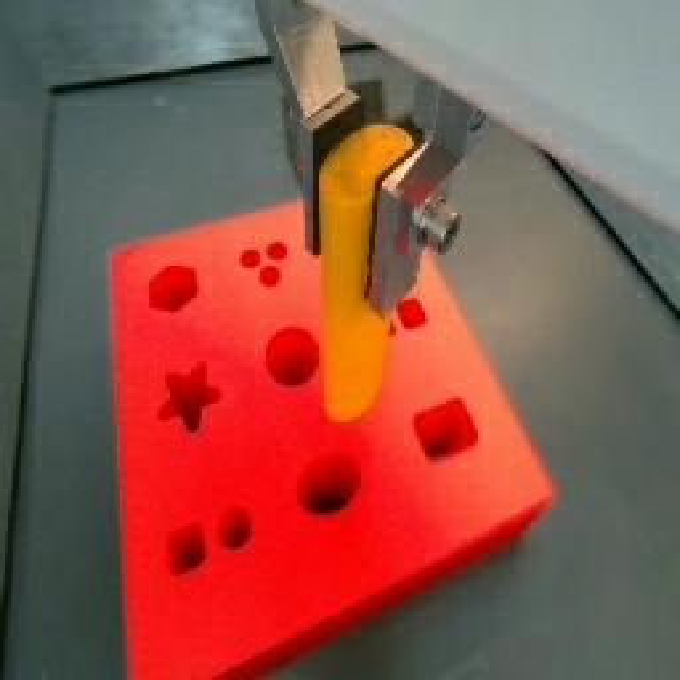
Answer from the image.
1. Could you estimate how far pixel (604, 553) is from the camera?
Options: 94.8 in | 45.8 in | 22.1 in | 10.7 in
10.7 in
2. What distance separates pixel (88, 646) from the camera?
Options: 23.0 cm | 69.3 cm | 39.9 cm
23.0 cm
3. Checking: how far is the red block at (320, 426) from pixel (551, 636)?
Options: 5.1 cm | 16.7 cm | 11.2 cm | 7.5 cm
16.7 cm
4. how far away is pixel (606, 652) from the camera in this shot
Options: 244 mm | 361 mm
244 mm
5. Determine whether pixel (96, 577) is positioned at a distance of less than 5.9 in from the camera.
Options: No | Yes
No
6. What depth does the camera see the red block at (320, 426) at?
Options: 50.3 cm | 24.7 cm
24.7 cm
